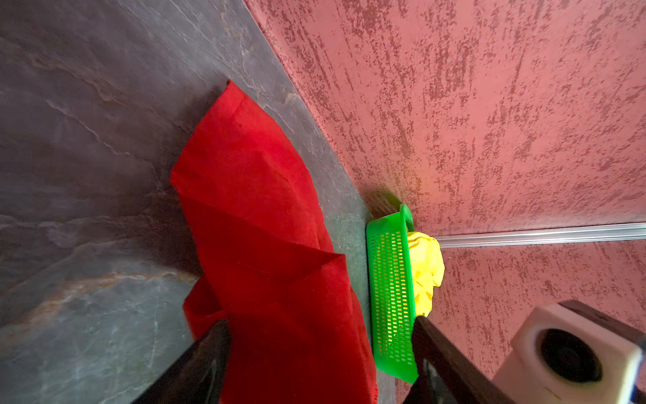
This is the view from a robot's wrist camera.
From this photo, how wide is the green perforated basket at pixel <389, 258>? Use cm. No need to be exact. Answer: It measures about 9 centimeters.
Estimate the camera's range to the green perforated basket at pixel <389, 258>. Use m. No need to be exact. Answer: The green perforated basket at pixel <389, 258> sits about 0.50 meters away.
